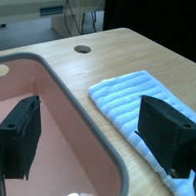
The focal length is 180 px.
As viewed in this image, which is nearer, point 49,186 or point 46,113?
point 49,186

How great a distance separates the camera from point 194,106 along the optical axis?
390 millimetres

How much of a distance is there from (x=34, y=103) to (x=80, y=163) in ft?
0.600

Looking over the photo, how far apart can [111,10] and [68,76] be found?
3.891 ft

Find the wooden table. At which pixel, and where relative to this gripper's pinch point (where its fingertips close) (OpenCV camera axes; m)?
(152, 53), offset (0.166, -0.138, 0.434)

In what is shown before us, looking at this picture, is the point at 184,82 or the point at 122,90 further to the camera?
the point at 184,82

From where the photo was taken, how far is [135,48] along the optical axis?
21.98 inches

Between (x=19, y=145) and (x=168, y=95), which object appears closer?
(x=19, y=145)

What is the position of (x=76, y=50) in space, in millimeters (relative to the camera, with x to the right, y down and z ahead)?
(-62, -133, 499)

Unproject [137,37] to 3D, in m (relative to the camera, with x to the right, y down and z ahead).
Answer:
(0.131, -0.206, 0.626)

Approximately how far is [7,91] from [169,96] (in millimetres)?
315

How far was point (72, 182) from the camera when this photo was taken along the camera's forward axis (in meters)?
0.231

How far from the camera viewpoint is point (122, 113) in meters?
0.317

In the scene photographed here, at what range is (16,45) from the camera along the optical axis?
161.9cm

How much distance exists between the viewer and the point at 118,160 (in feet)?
0.558

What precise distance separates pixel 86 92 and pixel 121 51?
220 mm

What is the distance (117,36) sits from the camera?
0.610 m

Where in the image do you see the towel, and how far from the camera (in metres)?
(127, 93), 0.364 metres

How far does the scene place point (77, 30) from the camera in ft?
5.409
